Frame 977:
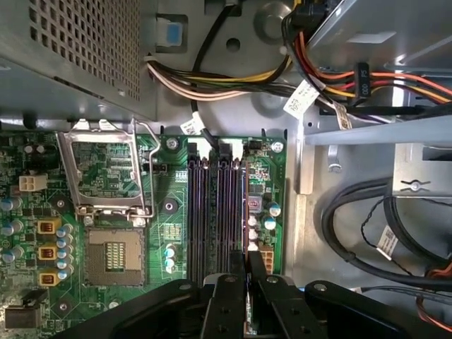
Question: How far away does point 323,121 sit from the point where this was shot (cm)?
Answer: 19.6 cm.

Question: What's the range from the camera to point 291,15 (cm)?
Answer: 13.1 cm.

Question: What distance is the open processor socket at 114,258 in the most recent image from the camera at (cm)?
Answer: 19.5 cm.

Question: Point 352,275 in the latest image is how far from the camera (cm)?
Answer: 21.5 cm.

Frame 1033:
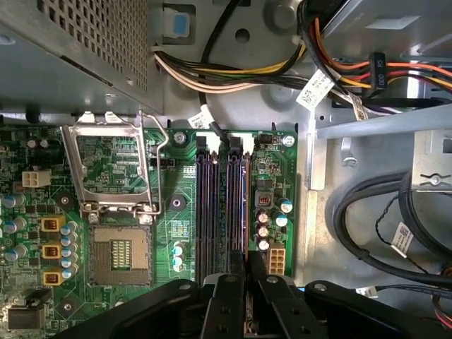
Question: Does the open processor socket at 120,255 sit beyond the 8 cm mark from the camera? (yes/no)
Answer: Yes.

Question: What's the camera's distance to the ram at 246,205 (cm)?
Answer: 17.3 cm.

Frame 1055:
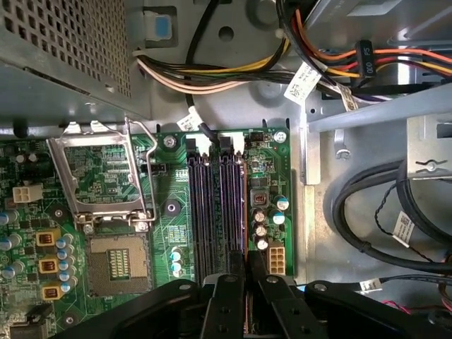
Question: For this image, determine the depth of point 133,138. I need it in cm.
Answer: 17.5 cm.

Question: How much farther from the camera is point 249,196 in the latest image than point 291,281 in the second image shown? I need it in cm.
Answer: 6.3 cm.

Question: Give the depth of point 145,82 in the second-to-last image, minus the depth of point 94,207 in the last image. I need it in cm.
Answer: -3.1 cm.

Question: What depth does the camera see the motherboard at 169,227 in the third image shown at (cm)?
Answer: 18.5 cm.

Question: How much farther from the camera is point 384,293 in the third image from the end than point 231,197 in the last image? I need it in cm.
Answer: 4.1 cm.

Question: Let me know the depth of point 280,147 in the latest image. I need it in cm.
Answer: 18.4 cm.

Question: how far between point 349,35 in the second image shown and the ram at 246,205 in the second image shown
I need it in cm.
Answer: 10.8 cm.

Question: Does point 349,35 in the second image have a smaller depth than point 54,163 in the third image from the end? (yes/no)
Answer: Yes.

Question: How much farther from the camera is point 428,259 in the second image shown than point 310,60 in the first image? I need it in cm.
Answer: 4.3 cm.

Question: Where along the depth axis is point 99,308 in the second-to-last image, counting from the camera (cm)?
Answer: 19.2 cm.

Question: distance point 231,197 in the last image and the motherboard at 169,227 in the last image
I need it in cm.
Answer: 4.7 cm.

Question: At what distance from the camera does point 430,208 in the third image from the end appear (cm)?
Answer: 21.2 cm.

